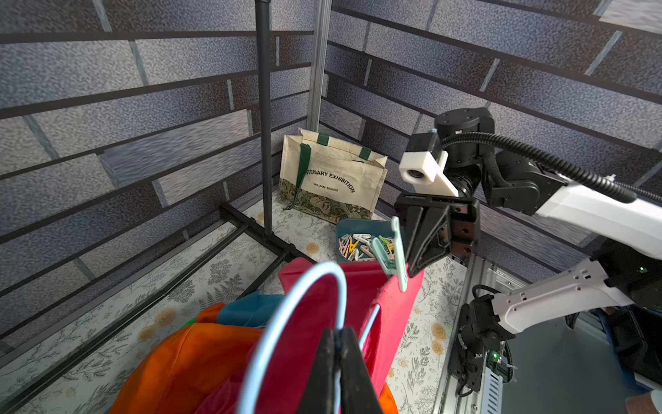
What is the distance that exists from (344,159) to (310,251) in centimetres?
28.1

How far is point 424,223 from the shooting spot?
273mm

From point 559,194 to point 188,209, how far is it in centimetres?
79.0

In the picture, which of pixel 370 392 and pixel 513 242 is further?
pixel 513 242

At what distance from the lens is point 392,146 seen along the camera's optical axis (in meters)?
0.805

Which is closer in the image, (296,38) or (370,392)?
(370,392)

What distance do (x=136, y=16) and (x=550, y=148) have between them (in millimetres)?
907

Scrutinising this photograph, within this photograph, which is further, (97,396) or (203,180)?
(203,180)

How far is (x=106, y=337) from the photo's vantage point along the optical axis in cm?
46.0

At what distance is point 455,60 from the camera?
0.601 meters

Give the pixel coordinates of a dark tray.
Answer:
(358,226)

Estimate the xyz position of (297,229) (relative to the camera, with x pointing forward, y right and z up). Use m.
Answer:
(0.768, -0.122, -0.073)

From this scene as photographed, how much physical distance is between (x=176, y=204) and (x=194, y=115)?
0.749 feet

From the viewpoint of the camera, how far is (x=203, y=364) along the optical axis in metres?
0.371

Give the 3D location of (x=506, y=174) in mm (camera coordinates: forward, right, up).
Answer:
(314, 232, 39)

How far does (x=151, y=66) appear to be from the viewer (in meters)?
0.451

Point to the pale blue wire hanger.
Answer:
(323, 268)

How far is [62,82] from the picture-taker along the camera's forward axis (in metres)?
0.366

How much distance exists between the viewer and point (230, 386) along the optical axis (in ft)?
1.153
